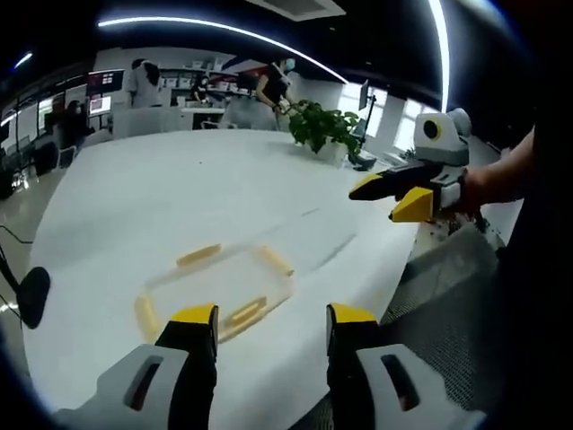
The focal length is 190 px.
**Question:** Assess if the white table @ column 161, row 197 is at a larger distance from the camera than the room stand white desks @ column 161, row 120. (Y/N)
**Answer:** N

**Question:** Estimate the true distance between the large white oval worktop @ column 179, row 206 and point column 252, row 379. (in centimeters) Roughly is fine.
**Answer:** 32 cm

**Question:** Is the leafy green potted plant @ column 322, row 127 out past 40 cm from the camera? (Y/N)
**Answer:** Y

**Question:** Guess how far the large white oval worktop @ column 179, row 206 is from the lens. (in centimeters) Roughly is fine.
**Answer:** 33 cm

